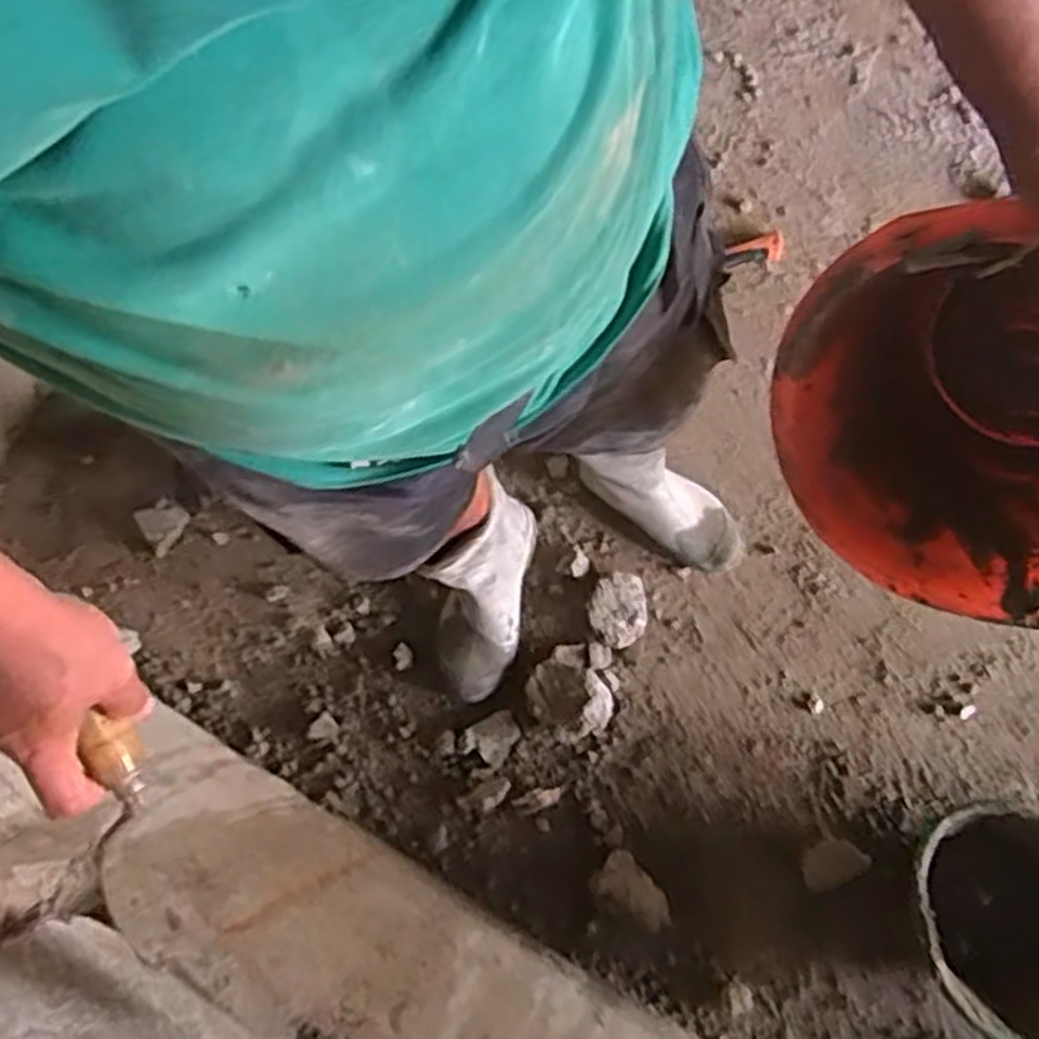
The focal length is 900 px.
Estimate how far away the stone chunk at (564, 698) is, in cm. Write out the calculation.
Edge pixels: (551, 652), (600, 733)
True size ≈ 12.6 cm
Apparent size = √((600 - 551)² + (733 - 652)²) = 95 px
Depth = focal length × true size / apparent size = 900 × 12.6 / 95 = 119.4 cm
